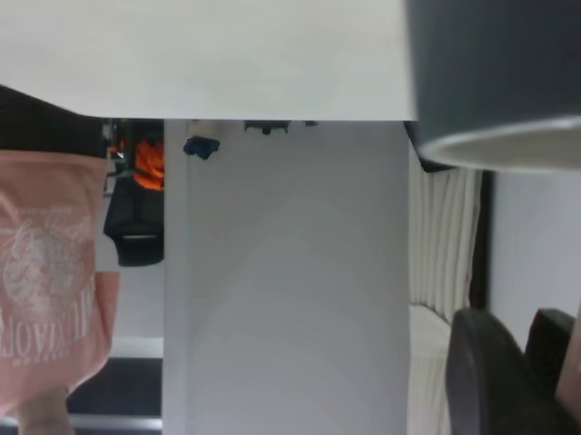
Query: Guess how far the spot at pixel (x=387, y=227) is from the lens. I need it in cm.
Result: Looking through the camera, the spot at pixel (x=387, y=227) is about 125 centimetres away.
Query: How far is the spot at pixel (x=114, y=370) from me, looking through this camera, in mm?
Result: From the viewpoint of this photo, the spot at pixel (x=114, y=370) is 3076 millimetres away.
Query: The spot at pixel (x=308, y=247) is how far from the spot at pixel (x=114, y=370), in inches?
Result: Between the spot at pixel (x=114, y=370) and the spot at pixel (x=308, y=247), the distance is 87 inches.
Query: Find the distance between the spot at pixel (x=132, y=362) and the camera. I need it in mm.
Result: The depth of the spot at pixel (x=132, y=362) is 3075 millimetres.
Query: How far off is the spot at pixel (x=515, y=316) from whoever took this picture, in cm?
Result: The spot at pixel (x=515, y=316) appears at a camera distance of 93 centimetres.
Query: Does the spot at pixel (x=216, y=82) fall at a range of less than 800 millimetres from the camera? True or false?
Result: true
